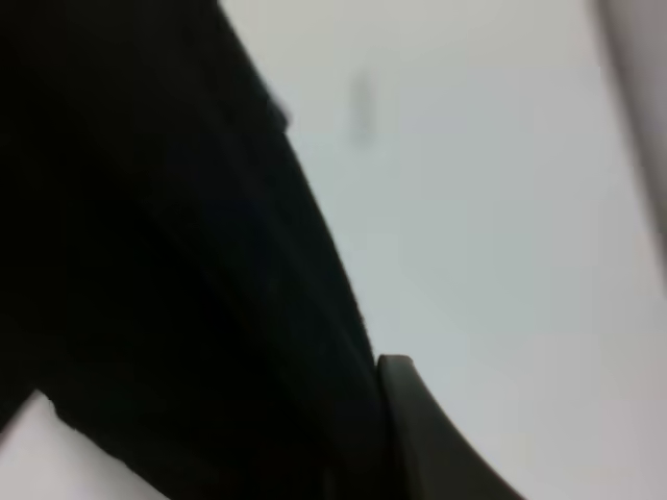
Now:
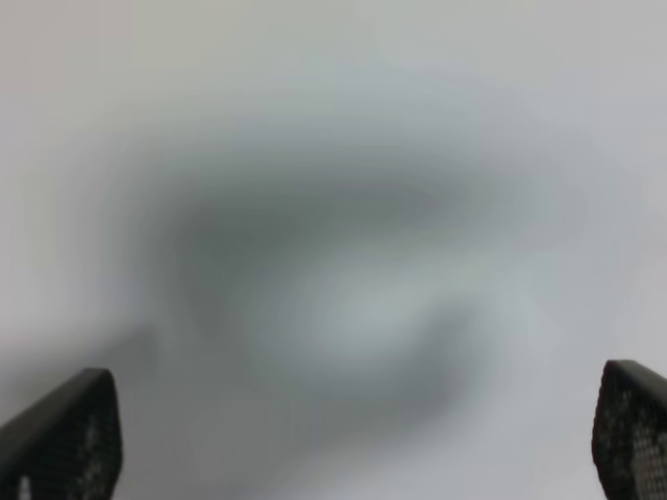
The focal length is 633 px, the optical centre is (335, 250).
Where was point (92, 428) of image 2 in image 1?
on the gripper
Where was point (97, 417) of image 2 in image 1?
on the gripper
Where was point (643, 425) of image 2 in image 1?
on the gripper
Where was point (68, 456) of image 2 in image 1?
on the gripper
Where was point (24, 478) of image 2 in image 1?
on the gripper
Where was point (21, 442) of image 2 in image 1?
on the gripper
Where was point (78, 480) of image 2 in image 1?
on the gripper
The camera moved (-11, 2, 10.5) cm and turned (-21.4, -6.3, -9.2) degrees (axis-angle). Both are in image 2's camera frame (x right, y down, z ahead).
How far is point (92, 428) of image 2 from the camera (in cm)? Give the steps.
Same point in image 1: it moves with the camera, so can't triangulate
Depth ≈ 10.3 cm
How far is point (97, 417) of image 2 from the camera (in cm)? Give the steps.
Same point in image 1: it moves with the camera, so can't triangulate
Depth ≈ 10.4 cm
